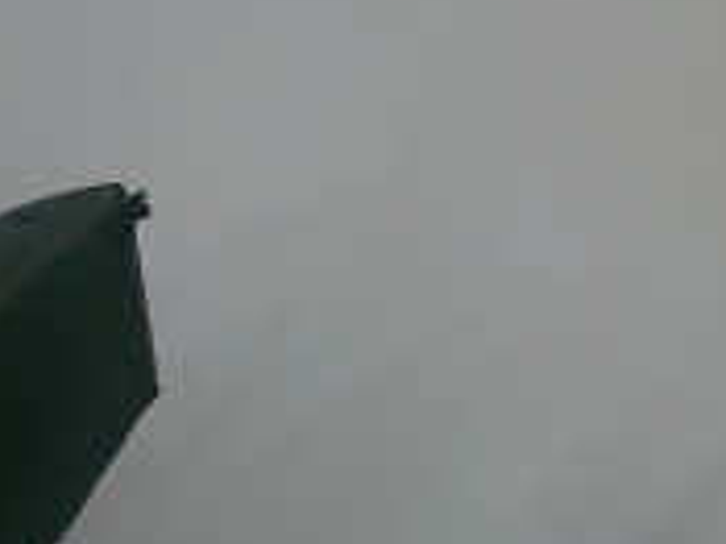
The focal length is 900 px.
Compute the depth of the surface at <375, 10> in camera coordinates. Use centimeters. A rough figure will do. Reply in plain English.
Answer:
The surface at <375, 10> appears at a camera distance of 26 centimeters.
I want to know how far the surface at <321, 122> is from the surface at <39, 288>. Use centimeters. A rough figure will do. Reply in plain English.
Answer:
The vector from the surface at <321, 122> to the surface at <39, 288> has a length of 15 centimeters.
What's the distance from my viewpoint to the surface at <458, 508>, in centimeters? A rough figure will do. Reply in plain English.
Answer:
The distance from the camera to the surface at <458, 508> is 15 centimeters.
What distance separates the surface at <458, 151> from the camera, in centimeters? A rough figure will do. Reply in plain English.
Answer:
The surface at <458, 151> lies at roughly 22 centimeters from the camera.
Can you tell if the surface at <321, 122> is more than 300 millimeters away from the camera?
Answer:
no
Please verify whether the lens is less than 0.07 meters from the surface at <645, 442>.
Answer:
no
